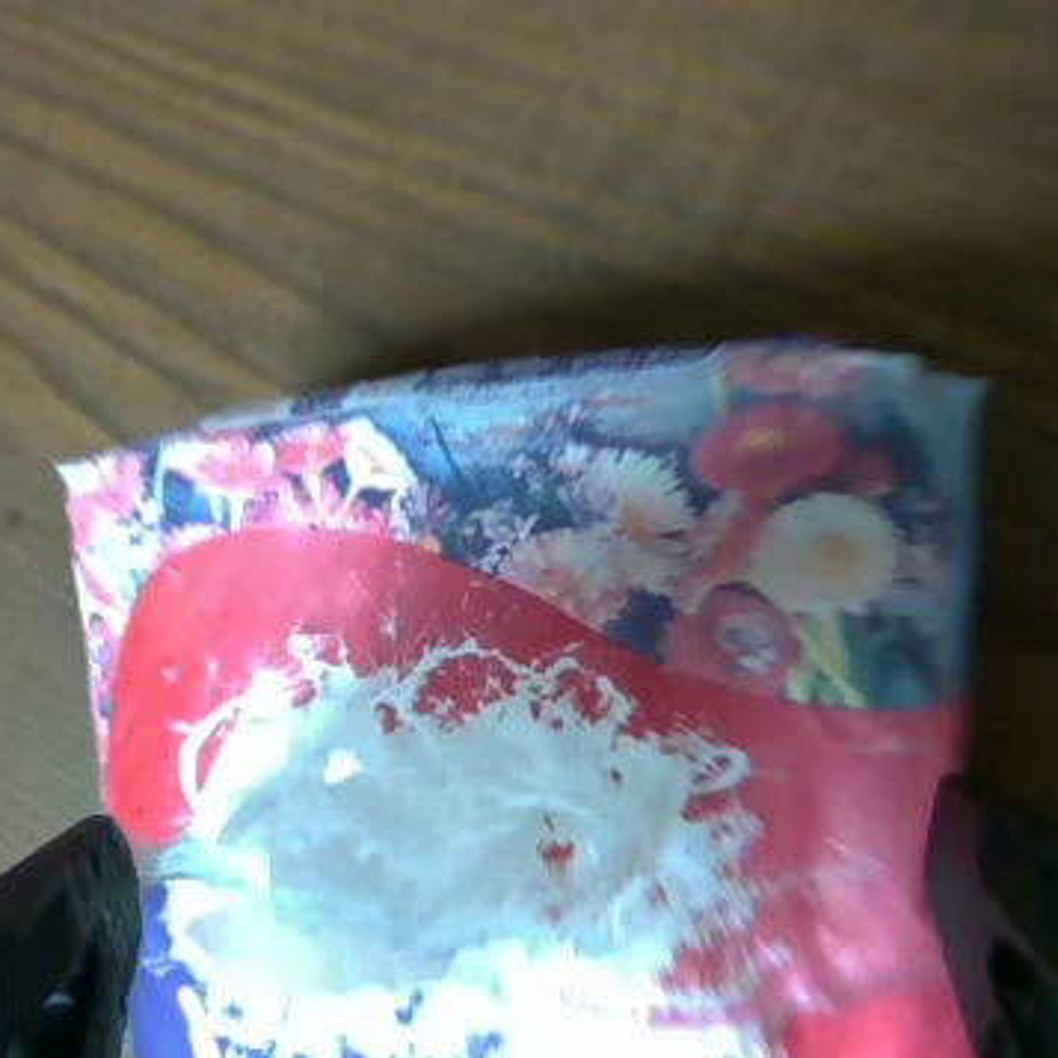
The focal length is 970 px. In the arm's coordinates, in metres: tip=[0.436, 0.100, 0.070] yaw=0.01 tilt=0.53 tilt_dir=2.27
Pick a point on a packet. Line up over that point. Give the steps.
Packet: pixel (514, 683)
Spot straight below the gripper: (541, 842)
Offset right in the image ≈ -0.004 m
Offset up in the image ≈ 0.017 m
Image right, in the arm's axes = (cos(yaw), sin(yaw)) = (cos(0.01), sin(0.01)) = (1.000, 0.010)
Image up, in the arm's axes = (-sin(yaw), cos(yaw)) = (-0.010, 1.000)
Move = offset right × image right + offset up × image up = -0.004 × (1.000, 0.010) + 0.017 × (-0.010, 1.000) = (-0.004, 0.017) m
Target = tip + move = (0.436, 0.100) + (-0.004, 0.017) = (0.432, 0.117) m
Distance to move = √((-0.004)² + 0.017²) = 0.017 m
Already lined up (within 0.02 m)? 0.017 < 0.02, so yes
